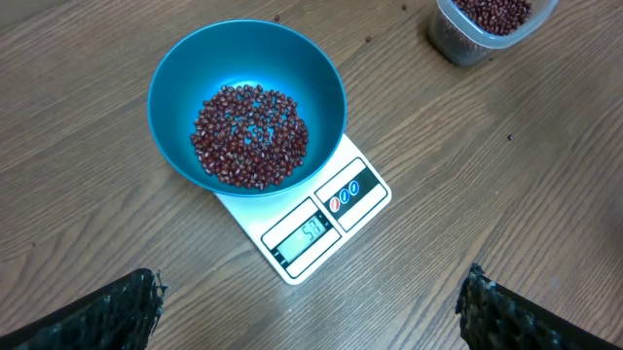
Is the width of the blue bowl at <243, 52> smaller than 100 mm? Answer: Nope
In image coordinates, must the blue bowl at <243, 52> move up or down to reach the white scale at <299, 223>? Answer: Down
